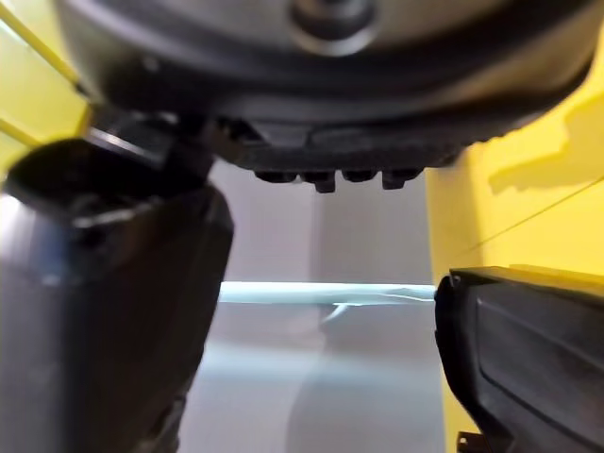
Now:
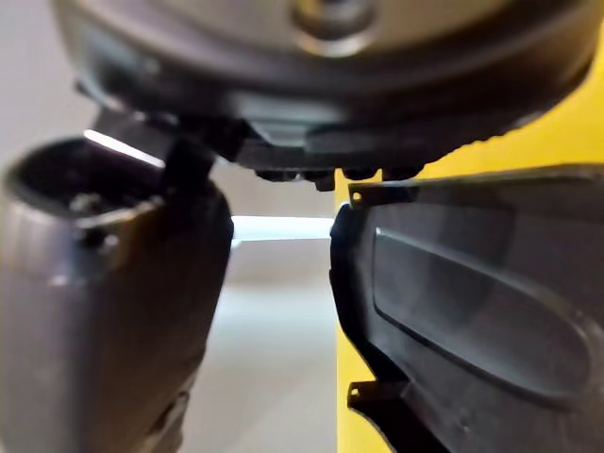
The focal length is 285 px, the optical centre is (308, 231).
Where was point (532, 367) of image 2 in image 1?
out of view
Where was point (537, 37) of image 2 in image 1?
on the gripper
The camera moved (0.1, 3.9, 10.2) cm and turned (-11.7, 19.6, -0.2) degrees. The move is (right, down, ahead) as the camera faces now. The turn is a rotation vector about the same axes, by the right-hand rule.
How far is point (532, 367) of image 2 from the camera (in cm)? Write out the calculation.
Match in image 1: out of view, so can't triangulate
Estimated depth ≈ 10.0 cm
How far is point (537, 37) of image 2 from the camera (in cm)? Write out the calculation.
Match in image 1: it moves with the camera, so can't triangulate
Estimated depth ≈ 4.3 cm
